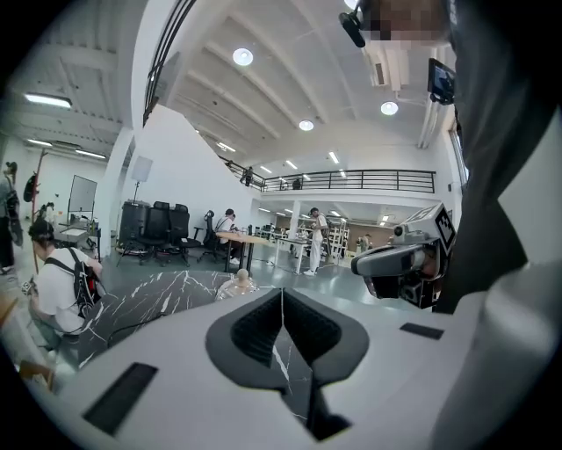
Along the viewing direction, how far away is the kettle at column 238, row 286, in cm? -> It's 26.6 cm away.
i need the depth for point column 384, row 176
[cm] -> Looks like 395.3 cm.
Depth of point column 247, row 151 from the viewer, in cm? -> Depth: 631.9 cm.
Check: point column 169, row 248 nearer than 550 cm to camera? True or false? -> true
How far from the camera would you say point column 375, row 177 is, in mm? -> It's 4131 mm away.
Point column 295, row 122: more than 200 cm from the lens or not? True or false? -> true
